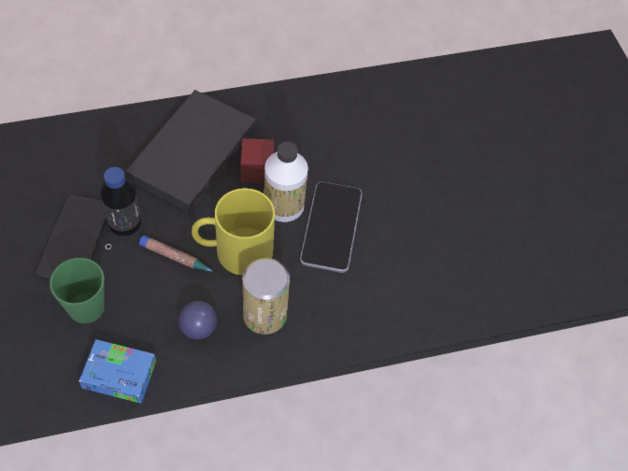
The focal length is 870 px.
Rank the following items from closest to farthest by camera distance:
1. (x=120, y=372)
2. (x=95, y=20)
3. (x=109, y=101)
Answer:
(x=120, y=372) < (x=109, y=101) < (x=95, y=20)

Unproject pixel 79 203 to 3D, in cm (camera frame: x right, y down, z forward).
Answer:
(-37.7, -5.2, 138.6)

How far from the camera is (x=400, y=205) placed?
1433mm

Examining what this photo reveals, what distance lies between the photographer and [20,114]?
239.9 cm

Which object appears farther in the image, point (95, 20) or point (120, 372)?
point (95, 20)

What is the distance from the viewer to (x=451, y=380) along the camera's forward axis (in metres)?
2.069

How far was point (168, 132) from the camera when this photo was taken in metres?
1.449

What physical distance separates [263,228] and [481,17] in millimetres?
1609

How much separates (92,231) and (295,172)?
0.339 m

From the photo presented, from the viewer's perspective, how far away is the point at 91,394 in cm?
122.9

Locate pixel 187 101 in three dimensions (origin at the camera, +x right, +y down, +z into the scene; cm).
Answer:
(-21.8, -23.1, 148.7)

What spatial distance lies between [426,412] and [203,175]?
0.912m

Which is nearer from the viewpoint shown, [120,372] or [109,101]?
[120,372]

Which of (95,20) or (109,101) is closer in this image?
(109,101)

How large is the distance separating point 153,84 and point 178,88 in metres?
0.072

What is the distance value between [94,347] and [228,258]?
0.778ft

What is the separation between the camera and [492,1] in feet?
9.010

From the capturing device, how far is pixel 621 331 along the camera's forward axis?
7.112 feet

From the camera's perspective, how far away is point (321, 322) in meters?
1.312

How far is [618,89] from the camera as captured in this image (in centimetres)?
159.6

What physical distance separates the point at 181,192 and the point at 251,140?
0.470 ft

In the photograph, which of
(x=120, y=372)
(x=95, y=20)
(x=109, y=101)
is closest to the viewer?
(x=120, y=372)

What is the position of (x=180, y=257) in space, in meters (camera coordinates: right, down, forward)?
(-0.206, 0.034, 1.337)
